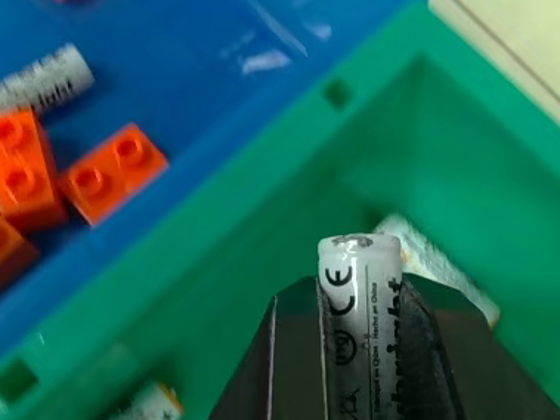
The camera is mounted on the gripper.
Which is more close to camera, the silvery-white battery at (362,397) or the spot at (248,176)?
the silvery-white battery at (362,397)
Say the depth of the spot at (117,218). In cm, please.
13.5 cm
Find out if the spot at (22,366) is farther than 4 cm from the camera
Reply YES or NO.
YES
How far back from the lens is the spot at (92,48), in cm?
21.0 cm
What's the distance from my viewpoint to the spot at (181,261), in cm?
12.0 cm
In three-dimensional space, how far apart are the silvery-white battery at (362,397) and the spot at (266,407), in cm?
2.7 cm
